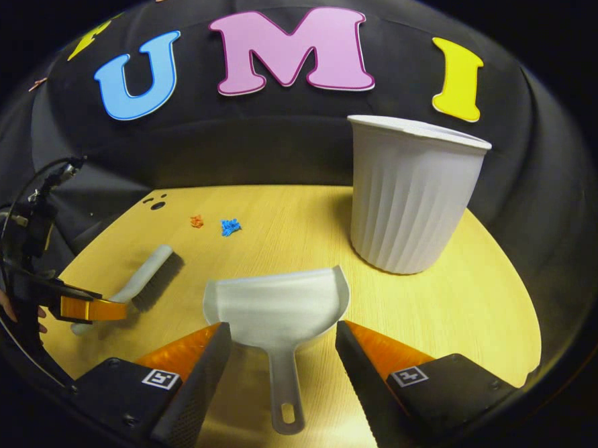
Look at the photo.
* **further back: the surface at x=366, y=135 or the surface at x=326, y=373:** surface at x=366, y=135
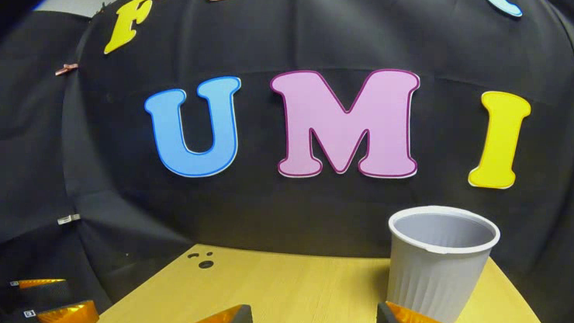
* **further back: the surface at x=281, y=136 or the surface at x=397, y=110:** surface at x=281, y=136
